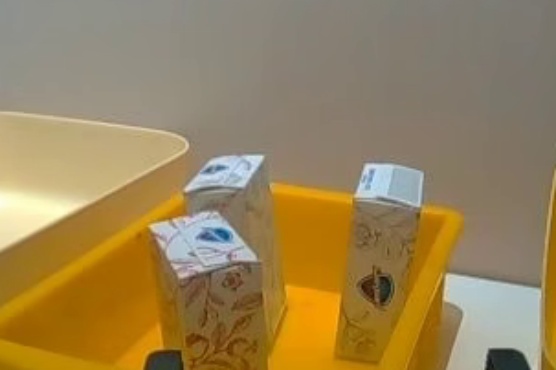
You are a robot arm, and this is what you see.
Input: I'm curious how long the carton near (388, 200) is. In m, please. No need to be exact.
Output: 0.11
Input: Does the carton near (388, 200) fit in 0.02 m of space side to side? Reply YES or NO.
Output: NO
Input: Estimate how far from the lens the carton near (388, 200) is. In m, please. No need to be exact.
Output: 0.37
